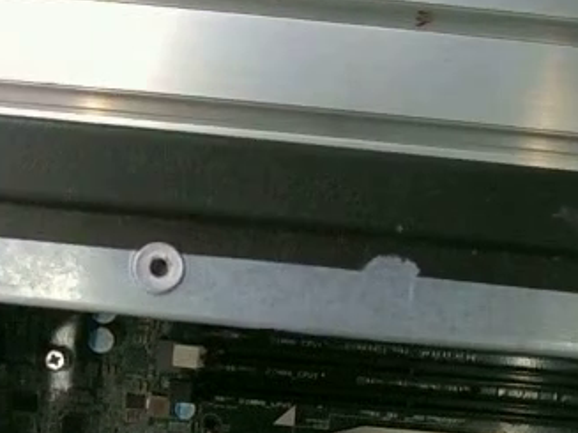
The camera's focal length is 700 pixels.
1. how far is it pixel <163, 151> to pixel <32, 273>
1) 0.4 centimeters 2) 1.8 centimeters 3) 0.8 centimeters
2
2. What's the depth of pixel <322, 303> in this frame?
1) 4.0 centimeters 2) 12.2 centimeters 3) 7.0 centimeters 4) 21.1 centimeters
3
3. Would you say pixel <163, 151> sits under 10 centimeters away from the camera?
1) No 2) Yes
2
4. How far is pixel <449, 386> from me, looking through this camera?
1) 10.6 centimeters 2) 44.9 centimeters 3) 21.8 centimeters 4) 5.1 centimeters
3
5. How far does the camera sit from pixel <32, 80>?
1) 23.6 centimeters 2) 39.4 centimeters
1
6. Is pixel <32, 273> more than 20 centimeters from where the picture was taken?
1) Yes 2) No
2
